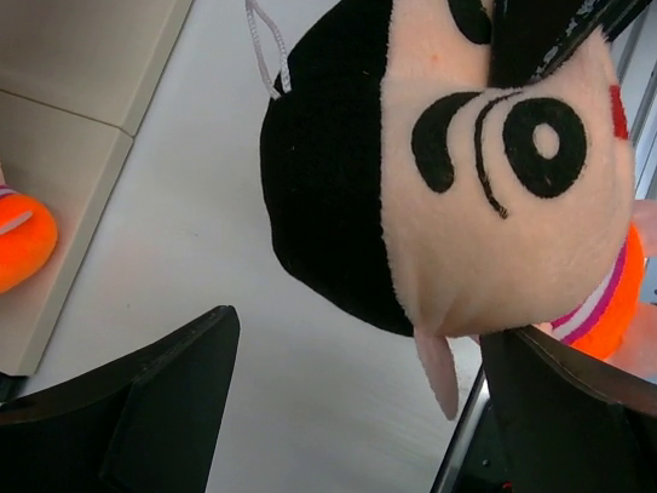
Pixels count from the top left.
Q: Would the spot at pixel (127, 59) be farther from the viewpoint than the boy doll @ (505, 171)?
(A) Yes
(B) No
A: A
